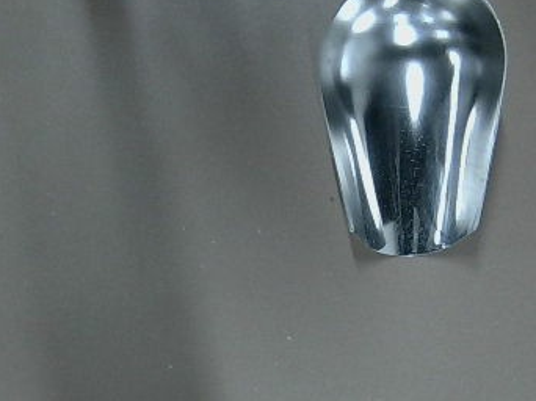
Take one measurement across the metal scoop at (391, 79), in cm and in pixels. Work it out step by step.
Physical size ≈ 9.4 cm
Opposite edges: (322, 79), (503, 79)
Size in the image = 503 − 322 = 181 px
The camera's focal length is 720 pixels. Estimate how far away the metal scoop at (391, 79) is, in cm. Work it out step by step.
Distance = focal length × physical size ÷ size in the image = 720 × 9.4 ÷ 181 = 37.4 cm
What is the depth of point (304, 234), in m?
0.42
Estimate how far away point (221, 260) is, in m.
0.42
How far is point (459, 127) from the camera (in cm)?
38.3
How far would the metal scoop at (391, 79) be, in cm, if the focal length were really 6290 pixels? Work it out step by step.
Distance = focal length × physical size ÷ size in the image = 6290 × 9.4 ÷ 181 = 326.7 cm
